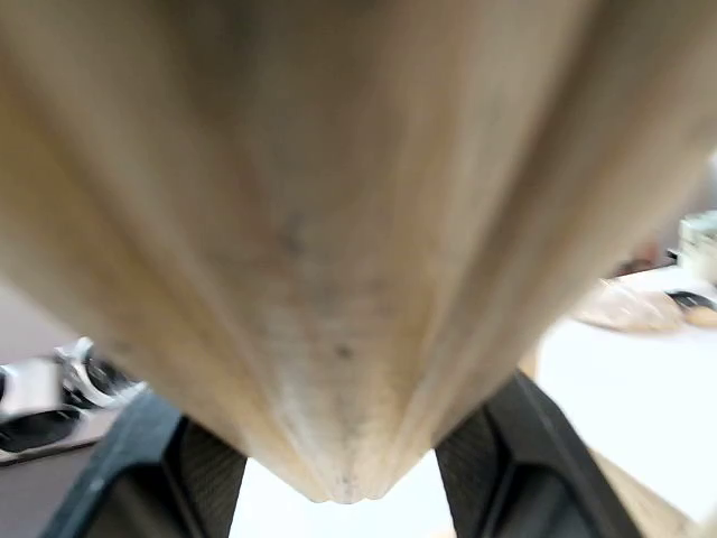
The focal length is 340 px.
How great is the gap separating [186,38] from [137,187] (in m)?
0.023

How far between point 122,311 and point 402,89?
0.193 feet

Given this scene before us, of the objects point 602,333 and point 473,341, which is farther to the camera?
point 602,333

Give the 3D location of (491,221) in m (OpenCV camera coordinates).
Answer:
(0.022, -0.011, 0.053)

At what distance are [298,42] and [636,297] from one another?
739 mm

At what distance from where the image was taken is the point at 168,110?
0.050 m

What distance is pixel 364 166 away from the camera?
0.049 metres

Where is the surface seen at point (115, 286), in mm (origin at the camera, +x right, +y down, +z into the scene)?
(-41, 0, 60)

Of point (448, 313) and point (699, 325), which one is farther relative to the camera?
point (699, 325)

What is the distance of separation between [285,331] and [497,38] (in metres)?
0.053

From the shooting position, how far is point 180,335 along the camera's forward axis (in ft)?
0.202

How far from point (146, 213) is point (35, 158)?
0.022m

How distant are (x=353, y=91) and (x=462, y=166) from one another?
1.9 cm

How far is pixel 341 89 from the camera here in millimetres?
46

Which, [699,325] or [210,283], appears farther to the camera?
[699,325]

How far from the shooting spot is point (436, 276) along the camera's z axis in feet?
0.183

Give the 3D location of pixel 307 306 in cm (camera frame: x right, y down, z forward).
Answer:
(-0.7, 0.3, 5.8)

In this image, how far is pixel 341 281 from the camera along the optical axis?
55 mm

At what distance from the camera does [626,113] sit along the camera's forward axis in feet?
0.159

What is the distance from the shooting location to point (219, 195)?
0.053 meters

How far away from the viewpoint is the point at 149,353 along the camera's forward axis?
62 mm
